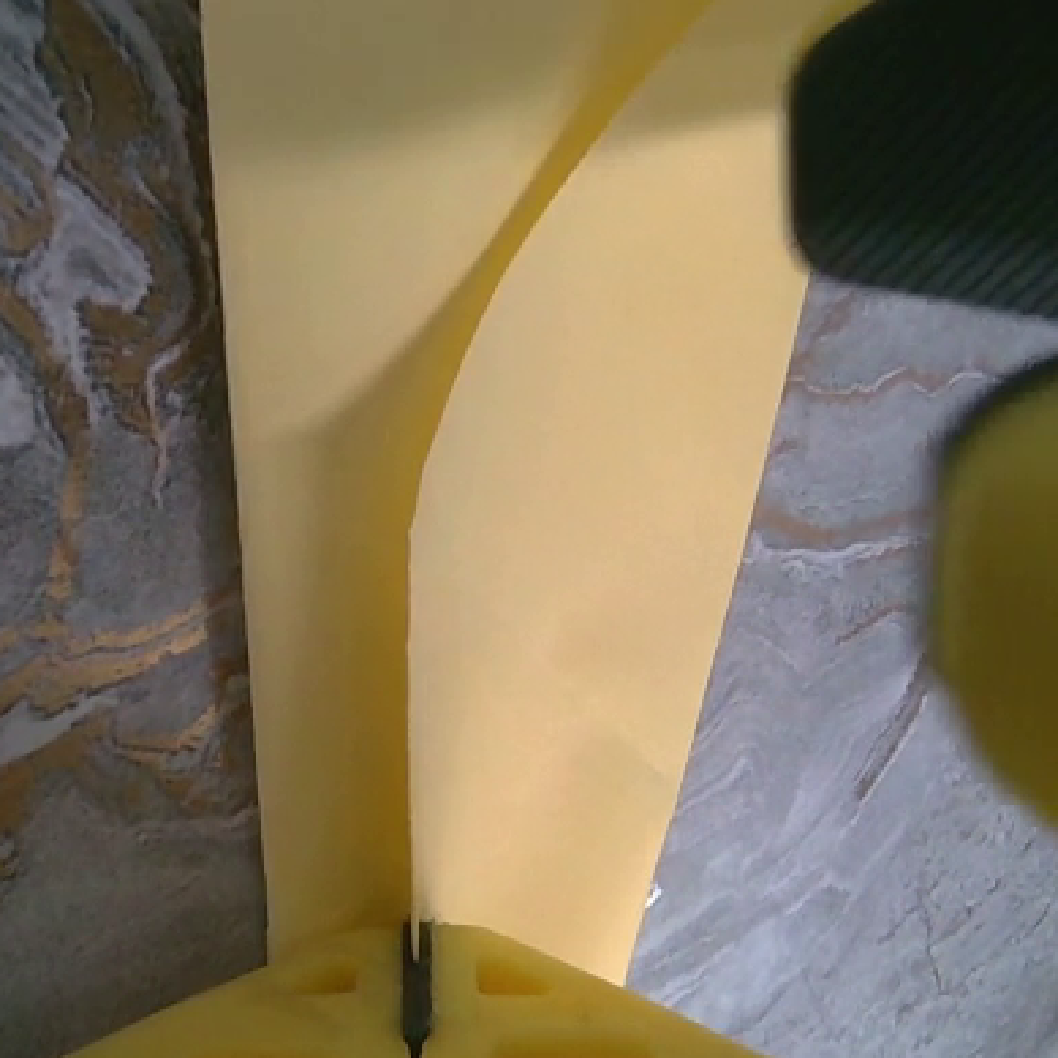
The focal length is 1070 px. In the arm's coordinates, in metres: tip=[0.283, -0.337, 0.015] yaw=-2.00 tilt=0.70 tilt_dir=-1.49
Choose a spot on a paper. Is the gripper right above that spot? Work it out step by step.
Paper: pixel (561, 561)
Going straight down, the gripper lands at: (390, 976)
Error right in the picture ≈ 0.017 m
Error up in the picture ≈ 0.037 m
Picture right, in the arm's axes = (cos(yaw), sin(yaw)) = (cos(-2.00), sin(-2.00)) = (-0.416, -0.909)
Picture up, in the arm's axes = (-sin(yaw), cos(yaw)) = (0.909, -0.416)
Move = error right × picture right + error up × picture up = 0.017 × (-0.416, -0.909) + 0.037 × (0.909, -0.416) = (0.027, -0.031) m
New position = tip + move = (0.283, -0.337) + (0.027, -0.031) = (0.310, -0.368) m
Length of the move = √(0.027² + (-0.031)²) = 0.041 m
Lined up (within 0.02 m)? 0.041 ≥ 0.02, so no
